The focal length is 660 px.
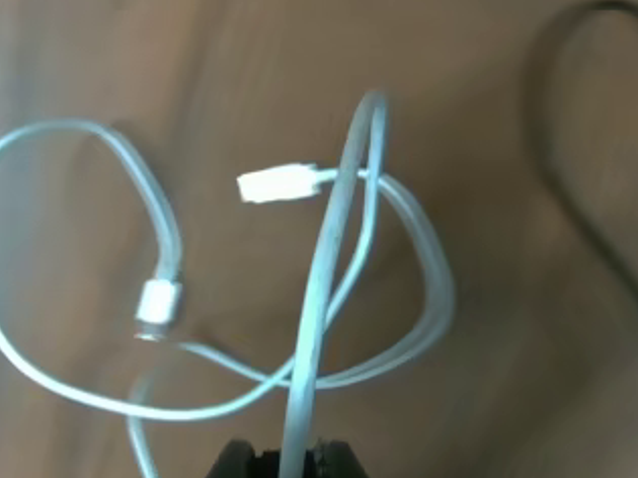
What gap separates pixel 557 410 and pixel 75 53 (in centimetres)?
30.3

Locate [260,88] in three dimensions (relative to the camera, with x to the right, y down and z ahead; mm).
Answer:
(-26, -65, 285)

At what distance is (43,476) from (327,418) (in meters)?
0.13

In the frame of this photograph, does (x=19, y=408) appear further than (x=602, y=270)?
No

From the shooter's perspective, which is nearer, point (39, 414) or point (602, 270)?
point (39, 414)

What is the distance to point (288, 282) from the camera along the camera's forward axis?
30.0 cm

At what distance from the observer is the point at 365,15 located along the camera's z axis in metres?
0.30

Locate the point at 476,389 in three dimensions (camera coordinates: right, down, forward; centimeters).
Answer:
(8.2, 7.8, 34.5)

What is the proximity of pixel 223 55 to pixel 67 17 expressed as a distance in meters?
0.06

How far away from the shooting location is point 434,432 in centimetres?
33.9

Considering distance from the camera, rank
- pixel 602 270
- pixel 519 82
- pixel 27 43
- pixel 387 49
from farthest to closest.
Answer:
pixel 602 270, pixel 519 82, pixel 387 49, pixel 27 43

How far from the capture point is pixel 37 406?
0.27 m

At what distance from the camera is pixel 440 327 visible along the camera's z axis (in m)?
0.33

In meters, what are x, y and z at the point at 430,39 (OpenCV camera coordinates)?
(0.052, -0.093, 0.312)

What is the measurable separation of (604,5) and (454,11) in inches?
3.51

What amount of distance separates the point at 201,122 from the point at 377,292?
0.12 metres

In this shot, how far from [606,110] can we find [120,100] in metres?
0.25

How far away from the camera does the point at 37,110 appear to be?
0.834ft

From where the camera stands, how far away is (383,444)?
32.8 cm

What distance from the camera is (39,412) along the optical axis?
26.8cm

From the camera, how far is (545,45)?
33.5 cm

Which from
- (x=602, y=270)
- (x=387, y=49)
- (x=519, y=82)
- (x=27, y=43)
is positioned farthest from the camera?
(x=602, y=270)
